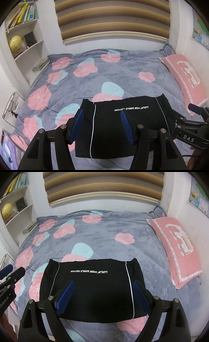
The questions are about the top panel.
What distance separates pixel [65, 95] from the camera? 56.4 centimeters
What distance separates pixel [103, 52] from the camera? 88.9 centimeters
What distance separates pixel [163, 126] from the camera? 29.5 centimeters
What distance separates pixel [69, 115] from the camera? 45.3 centimeters
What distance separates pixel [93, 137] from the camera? 31.6 centimeters
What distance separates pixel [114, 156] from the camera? 25.4 centimeters
